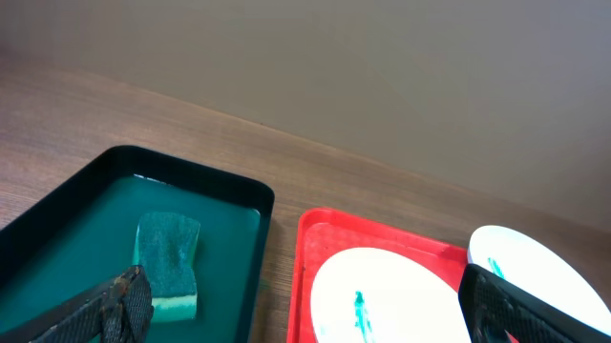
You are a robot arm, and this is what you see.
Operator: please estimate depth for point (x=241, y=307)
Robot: From the viewpoint of this photo, point (x=241, y=307) is 10.5 inches away.
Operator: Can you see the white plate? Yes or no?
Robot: Yes
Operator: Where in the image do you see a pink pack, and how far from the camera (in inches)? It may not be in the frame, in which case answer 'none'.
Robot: none
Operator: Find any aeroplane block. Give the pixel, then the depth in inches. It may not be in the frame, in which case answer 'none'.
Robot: none
